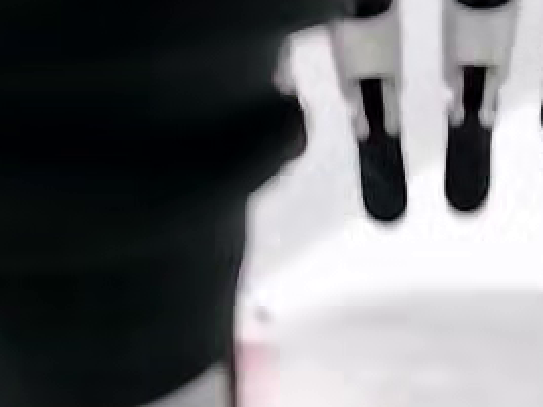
In camera coordinates, the surface at (171, 266) has a depth of 3.0 in.
The camera is separated from the surface at (71, 213) by 2.8 in.
The distance between the lens and the surface at (150, 353) is 3.3 in.
From the viewpoint of this photo, the surface at (296, 112) is 3.0 in away.
The depth of the surface at (171, 75) is 2.7 in.
The distance between the lens and the surface at (223, 312) is 3.4 in.
Relative to the camera, the surface at (215, 381) sits at a depth of 3.2 in.
